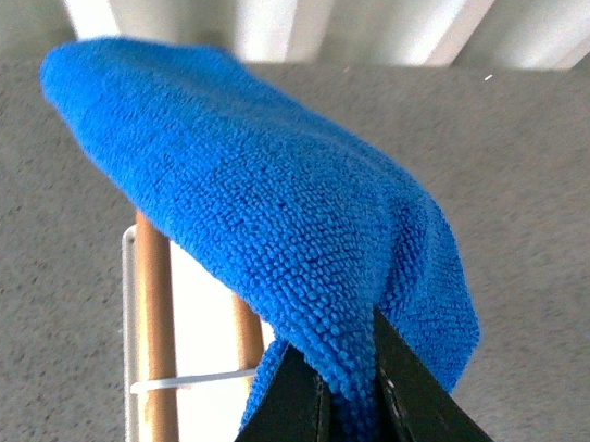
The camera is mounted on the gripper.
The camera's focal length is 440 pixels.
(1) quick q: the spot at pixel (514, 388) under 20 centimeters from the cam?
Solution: no
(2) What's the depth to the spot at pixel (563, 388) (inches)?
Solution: 13.4 inches from the camera.
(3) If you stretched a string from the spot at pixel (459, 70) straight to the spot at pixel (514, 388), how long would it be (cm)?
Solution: Straight line: 32.8 centimeters.
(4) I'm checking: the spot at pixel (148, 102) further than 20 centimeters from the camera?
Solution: no
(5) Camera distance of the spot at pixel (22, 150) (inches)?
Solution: The spot at pixel (22, 150) sits about 13.8 inches away.
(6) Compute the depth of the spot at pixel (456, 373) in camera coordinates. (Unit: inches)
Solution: I'd estimate 4.9 inches.
